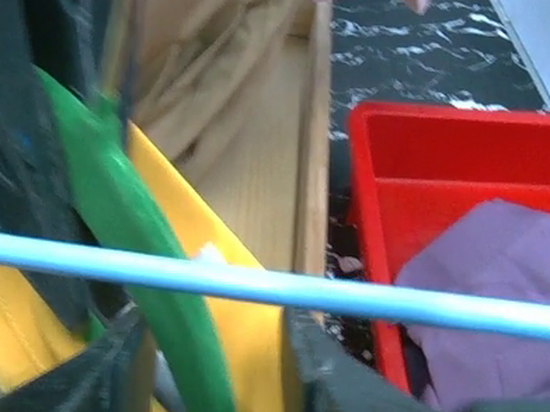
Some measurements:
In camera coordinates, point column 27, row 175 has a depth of 12.3 centimeters.
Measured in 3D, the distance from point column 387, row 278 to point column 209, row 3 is 20.7 centimeters.
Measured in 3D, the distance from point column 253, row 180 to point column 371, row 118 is 11.4 centimeters.
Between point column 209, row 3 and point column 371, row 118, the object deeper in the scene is point column 371, row 118.
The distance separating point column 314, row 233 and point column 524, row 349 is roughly 16.6 centimeters.
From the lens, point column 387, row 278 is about 40.6 centimeters away.
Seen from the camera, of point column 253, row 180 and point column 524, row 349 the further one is point column 253, row 180.
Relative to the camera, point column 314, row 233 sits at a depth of 45.7 centimeters.
